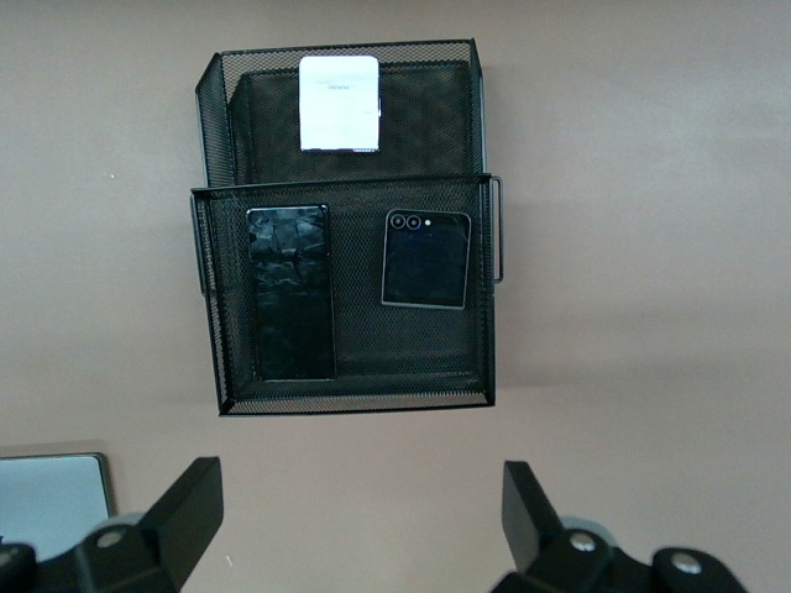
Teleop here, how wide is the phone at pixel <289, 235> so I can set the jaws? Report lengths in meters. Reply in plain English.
It's about 0.070 meters across.
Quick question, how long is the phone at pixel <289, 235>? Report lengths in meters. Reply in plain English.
My estimate is 0.157 meters.
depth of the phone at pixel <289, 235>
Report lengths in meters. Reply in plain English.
Its depth is about 0.419 meters.
